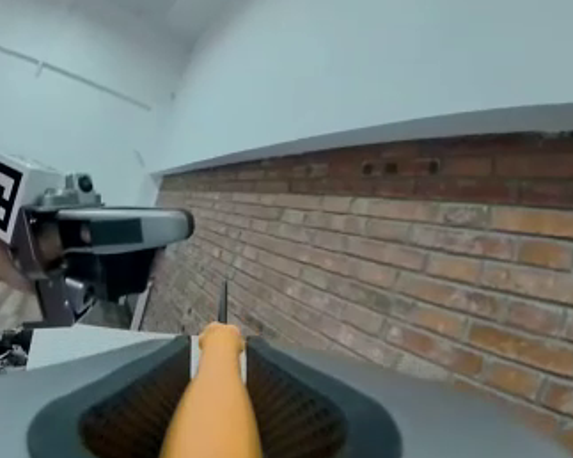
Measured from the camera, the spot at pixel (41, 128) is 1.741 m away.
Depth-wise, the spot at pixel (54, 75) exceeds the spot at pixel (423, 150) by 1.036 m.
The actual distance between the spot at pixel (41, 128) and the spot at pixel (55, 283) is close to 2.802 m.
